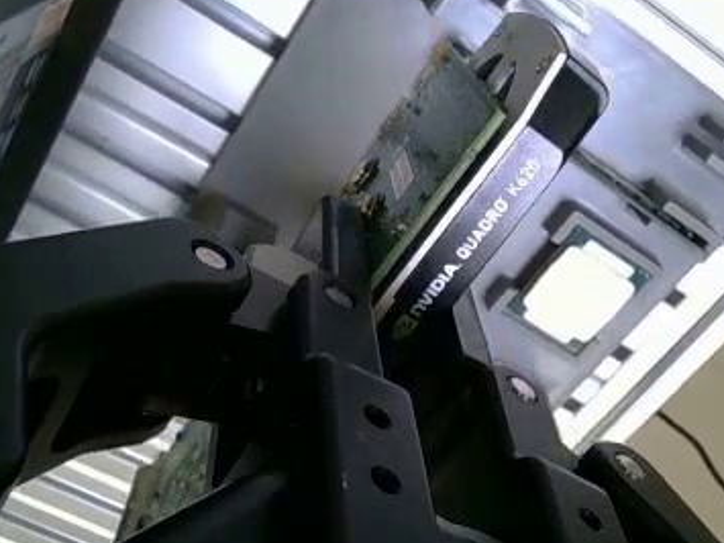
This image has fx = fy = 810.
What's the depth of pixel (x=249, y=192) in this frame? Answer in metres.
0.366 m
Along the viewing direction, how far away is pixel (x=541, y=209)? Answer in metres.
0.370 m
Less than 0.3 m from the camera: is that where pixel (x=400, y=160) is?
yes
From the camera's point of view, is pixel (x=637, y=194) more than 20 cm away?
yes
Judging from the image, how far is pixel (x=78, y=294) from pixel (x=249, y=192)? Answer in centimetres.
28.2 cm
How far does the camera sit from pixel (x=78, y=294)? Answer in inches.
3.4 in
